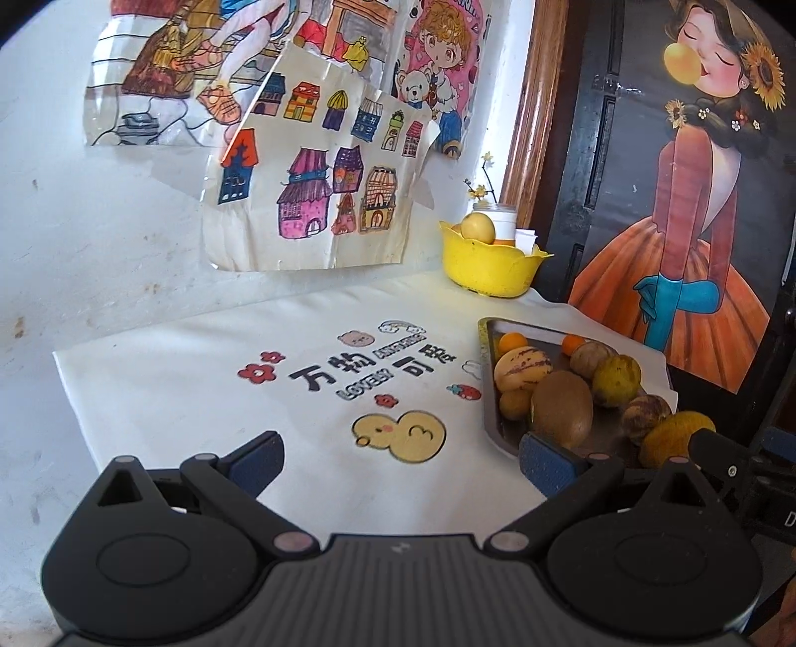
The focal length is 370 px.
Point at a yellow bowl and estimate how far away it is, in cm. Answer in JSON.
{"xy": [493, 270], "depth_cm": 59.5}
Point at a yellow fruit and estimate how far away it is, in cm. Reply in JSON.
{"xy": [476, 225], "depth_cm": 56.0}
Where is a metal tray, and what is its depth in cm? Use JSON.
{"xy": [606, 439], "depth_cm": 28.9}
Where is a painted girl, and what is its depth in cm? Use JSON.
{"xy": [667, 288], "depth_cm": 76.5}
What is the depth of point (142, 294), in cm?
29.2
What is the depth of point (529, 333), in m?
0.49
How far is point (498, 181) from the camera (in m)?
0.71
